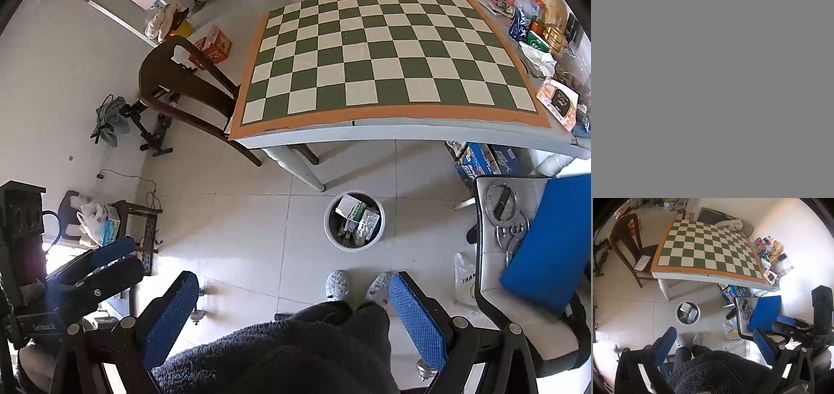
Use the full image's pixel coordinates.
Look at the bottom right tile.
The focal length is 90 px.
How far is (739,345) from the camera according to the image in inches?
51.36

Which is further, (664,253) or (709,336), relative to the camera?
(709,336)

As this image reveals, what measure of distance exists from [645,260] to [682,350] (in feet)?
3.273

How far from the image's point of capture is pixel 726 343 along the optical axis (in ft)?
4.051

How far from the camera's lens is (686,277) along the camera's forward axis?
0.526 m

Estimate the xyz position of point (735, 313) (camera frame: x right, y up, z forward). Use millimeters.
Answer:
(322, -200, 1389)

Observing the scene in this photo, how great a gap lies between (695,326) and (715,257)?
871 mm

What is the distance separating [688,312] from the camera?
891 mm

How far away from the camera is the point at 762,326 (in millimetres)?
772

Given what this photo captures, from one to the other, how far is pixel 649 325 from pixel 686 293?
65.9cm

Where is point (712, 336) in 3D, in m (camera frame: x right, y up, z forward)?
(-0.037, -0.484, 1.189)

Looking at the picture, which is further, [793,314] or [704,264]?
[793,314]

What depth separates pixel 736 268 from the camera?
25.47 inches

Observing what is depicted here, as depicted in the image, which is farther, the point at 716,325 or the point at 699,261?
the point at 716,325

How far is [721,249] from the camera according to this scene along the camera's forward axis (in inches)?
25.71

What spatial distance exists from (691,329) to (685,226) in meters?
1.154

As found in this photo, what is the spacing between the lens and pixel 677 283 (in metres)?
1.208
